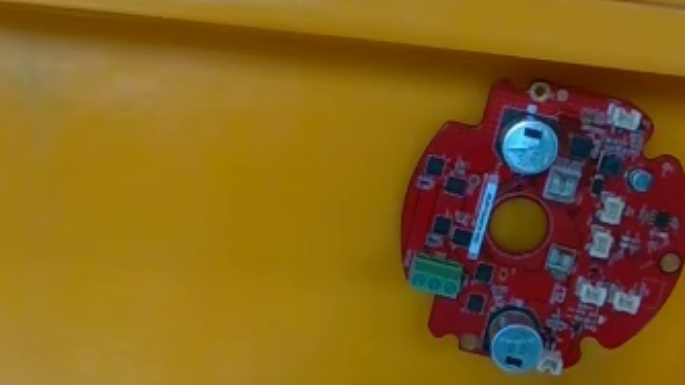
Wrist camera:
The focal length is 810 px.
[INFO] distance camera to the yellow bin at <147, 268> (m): 0.26
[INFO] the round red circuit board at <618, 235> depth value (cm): 26
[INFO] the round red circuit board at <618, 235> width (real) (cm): 9
